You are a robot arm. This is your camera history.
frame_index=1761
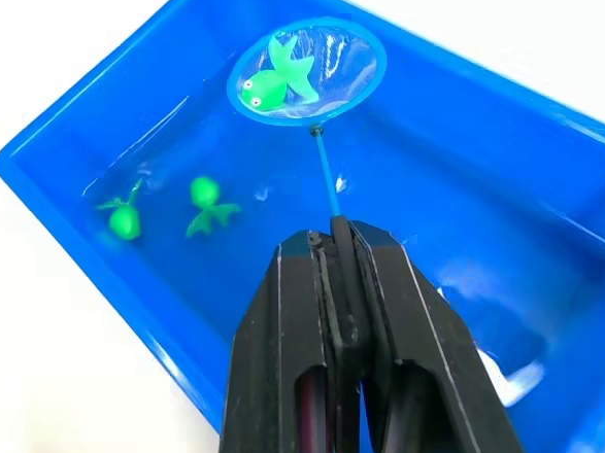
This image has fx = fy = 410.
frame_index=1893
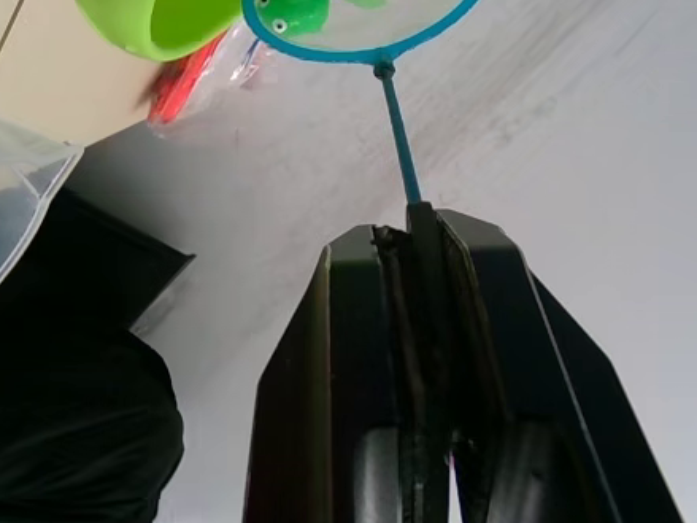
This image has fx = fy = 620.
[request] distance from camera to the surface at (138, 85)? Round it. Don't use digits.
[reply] fifty-six centimetres
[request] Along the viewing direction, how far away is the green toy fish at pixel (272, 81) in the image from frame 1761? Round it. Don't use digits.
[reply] eighteen centimetres
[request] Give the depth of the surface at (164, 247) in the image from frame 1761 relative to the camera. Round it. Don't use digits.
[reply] twenty-four centimetres
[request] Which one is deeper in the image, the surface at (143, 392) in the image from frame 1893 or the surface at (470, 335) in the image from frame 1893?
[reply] the surface at (143, 392) in the image from frame 1893
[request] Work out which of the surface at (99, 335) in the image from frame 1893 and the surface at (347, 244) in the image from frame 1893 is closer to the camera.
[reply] the surface at (347, 244) in the image from frame 1893
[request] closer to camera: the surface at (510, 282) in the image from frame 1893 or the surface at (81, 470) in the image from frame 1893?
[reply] the surface at (510, 282) in the image from frame 1893
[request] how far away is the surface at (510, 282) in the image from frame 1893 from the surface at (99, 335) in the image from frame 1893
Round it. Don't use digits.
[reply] ninety-three centimetres
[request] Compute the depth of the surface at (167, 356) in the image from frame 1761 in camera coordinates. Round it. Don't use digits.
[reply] sixteen centimetres
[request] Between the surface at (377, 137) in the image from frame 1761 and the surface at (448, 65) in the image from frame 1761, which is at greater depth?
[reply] the surface at (377, 137) in the image from frame 1761
